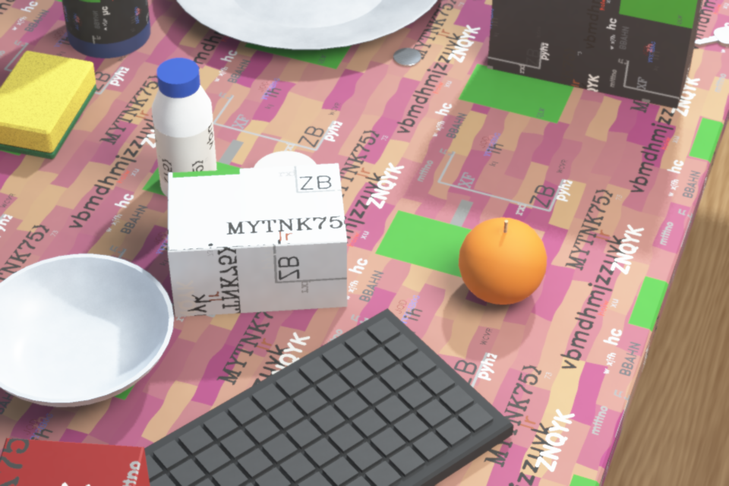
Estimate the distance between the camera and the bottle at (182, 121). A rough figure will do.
1.12 m
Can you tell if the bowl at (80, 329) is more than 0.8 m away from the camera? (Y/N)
Y
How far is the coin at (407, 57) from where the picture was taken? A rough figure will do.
1.30 m
